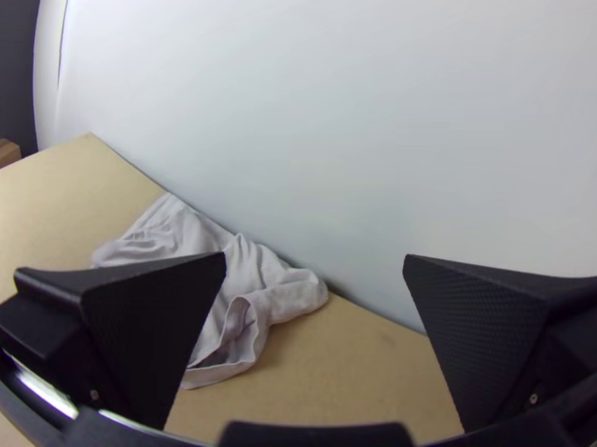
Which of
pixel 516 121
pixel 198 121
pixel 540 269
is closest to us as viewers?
pixel 516 121

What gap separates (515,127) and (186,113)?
0.531 meters

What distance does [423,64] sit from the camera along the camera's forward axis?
0.285m

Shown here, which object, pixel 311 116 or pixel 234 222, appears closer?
pixel 311 116

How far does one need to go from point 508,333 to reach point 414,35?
0.350 meters

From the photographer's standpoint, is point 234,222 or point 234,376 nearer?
point 234,376

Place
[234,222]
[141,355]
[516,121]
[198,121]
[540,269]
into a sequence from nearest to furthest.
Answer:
[141,355] → [516,121] → [540,269] → [198,121] → [234,222]

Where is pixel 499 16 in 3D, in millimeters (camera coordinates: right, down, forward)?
(240, -241, 206)

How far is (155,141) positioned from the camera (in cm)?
53.7

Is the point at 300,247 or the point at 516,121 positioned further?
the point at 300,247

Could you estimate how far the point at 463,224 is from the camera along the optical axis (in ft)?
1.181

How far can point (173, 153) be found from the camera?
528 millimetres

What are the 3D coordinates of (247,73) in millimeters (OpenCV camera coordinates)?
(-81, -227, 388)

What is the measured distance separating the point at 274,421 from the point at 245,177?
380 millimetres

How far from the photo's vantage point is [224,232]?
20.23 inches

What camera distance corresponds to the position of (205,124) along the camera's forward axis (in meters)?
0.464

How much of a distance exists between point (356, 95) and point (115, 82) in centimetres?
57.5

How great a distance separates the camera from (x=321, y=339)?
0.391 metres

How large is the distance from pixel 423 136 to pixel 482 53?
0.139m

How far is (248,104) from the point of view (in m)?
0.413

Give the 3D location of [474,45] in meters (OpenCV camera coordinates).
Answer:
(0.211, -0.209, 0.242)

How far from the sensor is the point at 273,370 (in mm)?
335

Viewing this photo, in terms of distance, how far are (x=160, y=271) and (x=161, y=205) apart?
504 mm
